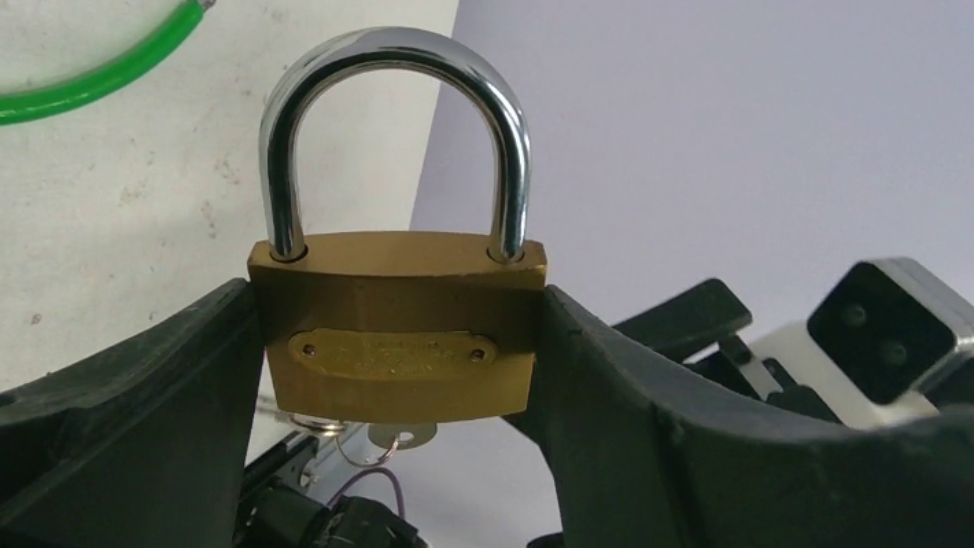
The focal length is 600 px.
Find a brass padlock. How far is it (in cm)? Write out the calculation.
Position in the image: (402, 311)
Endpoints: (268, 225), (524, 225)
Span in the image = 524 − 268 = 256 px
Actual span ≈ 5.5 cm
Distance from the camera = focal length × actual span ÷ span in the image = 600 × 5.5 ÷ 256 = 12.9 cm
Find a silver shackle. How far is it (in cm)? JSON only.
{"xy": [394, 47], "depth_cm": 11.2}
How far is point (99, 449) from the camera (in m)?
0.071
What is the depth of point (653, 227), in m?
0.692
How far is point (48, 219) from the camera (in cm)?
27.5
